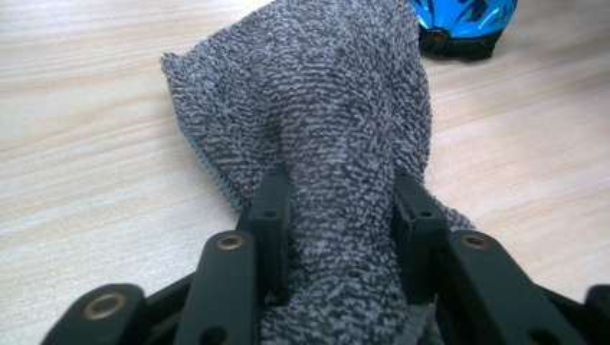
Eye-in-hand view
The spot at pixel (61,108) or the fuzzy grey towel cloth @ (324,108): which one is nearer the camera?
Going with the fuzzy grey towel cloth @ (324,108).
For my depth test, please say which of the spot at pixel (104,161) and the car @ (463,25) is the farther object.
The car @ (463,25) is further.
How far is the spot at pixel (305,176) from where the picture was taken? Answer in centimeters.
8.5 cm, roughly.
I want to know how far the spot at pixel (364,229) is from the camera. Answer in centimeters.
About 7.8 cm.
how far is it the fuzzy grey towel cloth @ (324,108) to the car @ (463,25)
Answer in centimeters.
I'd say 11.7 cm.
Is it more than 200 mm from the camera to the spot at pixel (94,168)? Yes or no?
no
